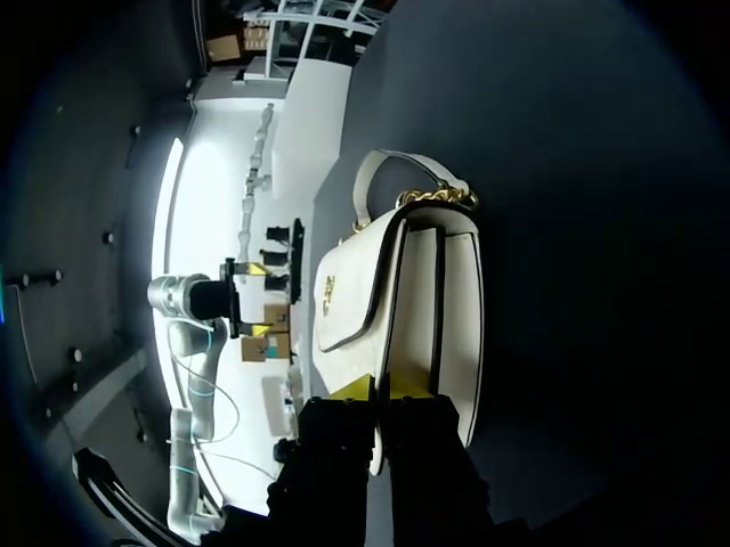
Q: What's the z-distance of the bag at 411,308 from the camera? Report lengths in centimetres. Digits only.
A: 11.8
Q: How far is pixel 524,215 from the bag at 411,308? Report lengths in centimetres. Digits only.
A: 7.2
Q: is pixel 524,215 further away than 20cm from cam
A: no
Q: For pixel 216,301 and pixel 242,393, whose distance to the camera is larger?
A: pixel 242,393
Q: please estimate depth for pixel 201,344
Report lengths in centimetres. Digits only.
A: 46.7
